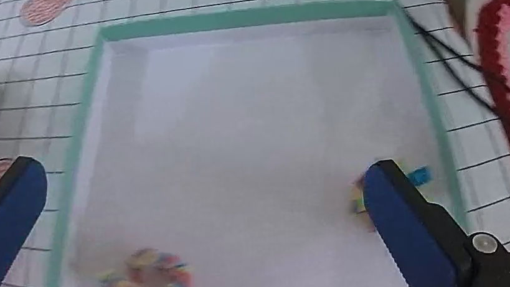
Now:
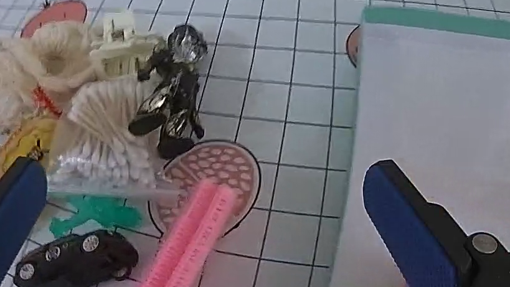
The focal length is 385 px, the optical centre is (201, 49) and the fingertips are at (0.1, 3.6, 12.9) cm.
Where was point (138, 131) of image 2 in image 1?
out of view
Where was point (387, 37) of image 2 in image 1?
[128, 51]
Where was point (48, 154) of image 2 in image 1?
out of view
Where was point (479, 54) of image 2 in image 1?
[227, 47]
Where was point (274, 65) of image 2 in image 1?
[46, 92]
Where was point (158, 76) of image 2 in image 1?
out of view
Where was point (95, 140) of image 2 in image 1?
out of view
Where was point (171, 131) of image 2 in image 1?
out of view
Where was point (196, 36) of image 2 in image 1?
out of view
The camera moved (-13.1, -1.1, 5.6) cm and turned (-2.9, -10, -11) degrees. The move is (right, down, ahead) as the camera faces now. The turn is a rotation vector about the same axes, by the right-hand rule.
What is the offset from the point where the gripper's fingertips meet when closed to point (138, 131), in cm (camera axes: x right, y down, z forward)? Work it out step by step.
In image 1: out of view, so can't triangulate
Estimated depth ≈ 20.1 cm
Right of the camera ≈ -3.4 cm
Down from the camera ≈ 4.4 cm
From the fingertips = (right, down, depth) - fingertips = (-3.4, 4.4, 20.1) - (0.1, 3.6, 12.9) = (-3.5, 0.8, 7.2) cm
Between the fingers? no
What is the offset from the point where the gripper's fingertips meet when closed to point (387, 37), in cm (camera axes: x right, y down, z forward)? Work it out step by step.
In image 1: (128, 51)
Lens distortion: too large to triangulate
Estimated depth ≈ 25.3 cm
Right of the camera ≈ 13.3 cm
Down from the camera ≈ -0.8 cm
From the fingertips = (right, down, depth) - fingertips = (13.3, -0.8, 25.3) - (0.1, 3.6, 12.9) = (13.2, -4.4, 12.4) cm
Between the fingers? no
